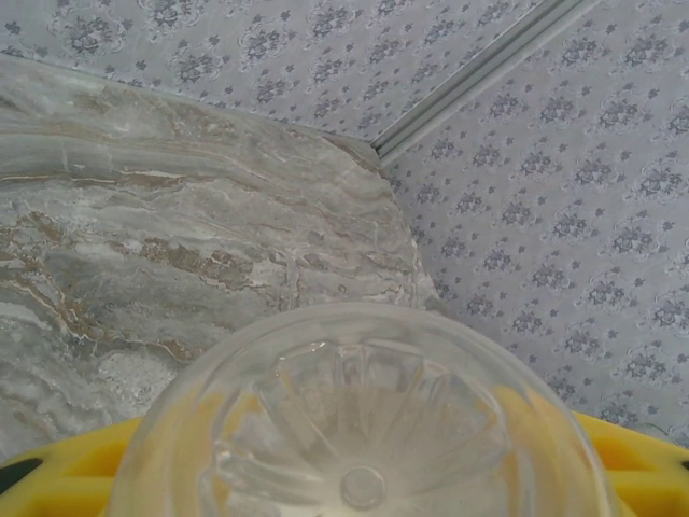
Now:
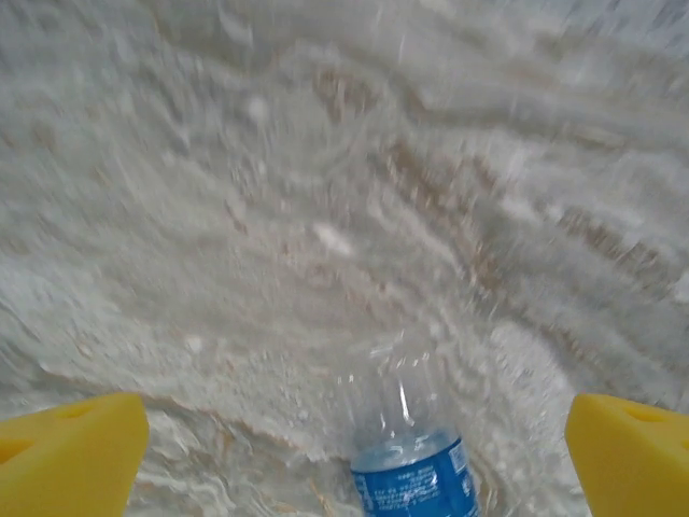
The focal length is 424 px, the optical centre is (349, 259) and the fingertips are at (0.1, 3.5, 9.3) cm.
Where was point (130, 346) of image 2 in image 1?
out of view
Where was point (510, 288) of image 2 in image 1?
[107, 322]
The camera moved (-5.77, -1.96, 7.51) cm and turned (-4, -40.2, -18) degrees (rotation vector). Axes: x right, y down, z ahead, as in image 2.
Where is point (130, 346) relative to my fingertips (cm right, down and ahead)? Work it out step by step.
In image 1: out of view, so can't triangulate
Estimated depth ≈ 25.8 cm
Right of the camera ≈ -13.5 cm
Down from the camera ≈ 5.4 cm
From the fingertips = (right, down, depth) − fingertips = (-13.5, 5.4, 25.8) − (0.1, 3.5, 9.3) = (-13.6, 1.9, 16.5) cm
Between the fingers? no
